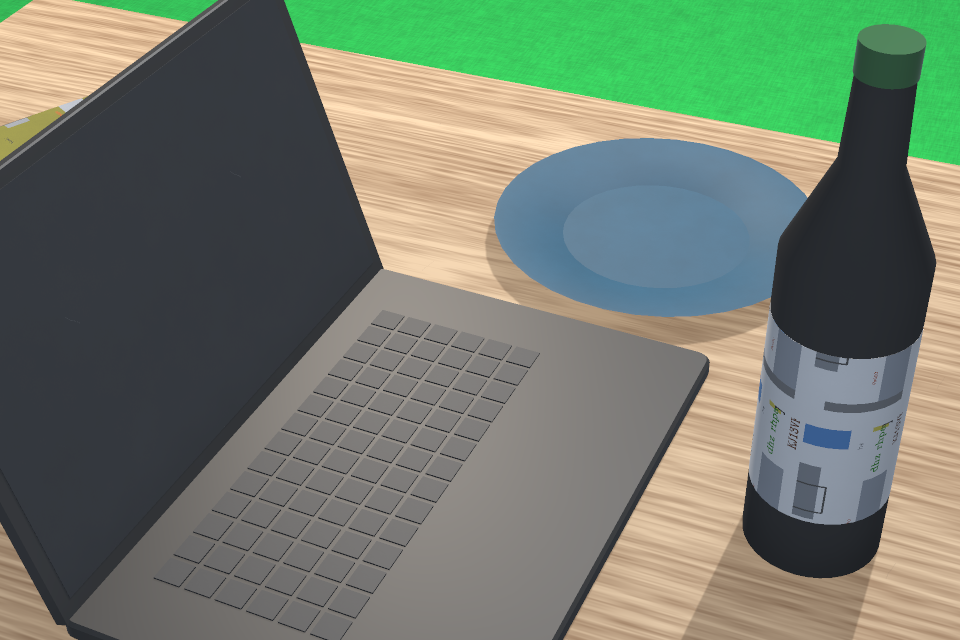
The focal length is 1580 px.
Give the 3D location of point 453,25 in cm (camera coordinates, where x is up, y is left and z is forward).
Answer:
(58.8, 5.3, 315.4)

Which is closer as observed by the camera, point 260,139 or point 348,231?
point 260,139

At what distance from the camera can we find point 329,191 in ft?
3.339

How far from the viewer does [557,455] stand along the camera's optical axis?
0.915 metres

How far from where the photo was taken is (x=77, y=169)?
82.5 centimetres

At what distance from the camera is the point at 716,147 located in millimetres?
1188

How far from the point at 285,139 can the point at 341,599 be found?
30.4cm

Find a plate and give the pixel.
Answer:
(649,226)

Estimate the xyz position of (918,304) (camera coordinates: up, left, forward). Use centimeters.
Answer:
(0.7, -21.0, 75.6)

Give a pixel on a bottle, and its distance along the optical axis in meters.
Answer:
(844, 332), 0.755 meters

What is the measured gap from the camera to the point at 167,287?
88.3 centimetres

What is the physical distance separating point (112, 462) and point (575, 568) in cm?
25.3

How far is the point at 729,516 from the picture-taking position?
0.891 m

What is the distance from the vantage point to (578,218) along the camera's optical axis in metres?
1.132

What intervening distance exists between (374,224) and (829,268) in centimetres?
46.0

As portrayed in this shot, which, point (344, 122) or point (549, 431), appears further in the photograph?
point (344, 122)

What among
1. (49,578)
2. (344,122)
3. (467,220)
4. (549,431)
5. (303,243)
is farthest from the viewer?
(344,122)

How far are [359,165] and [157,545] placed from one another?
0.426 meters

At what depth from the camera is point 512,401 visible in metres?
0.955
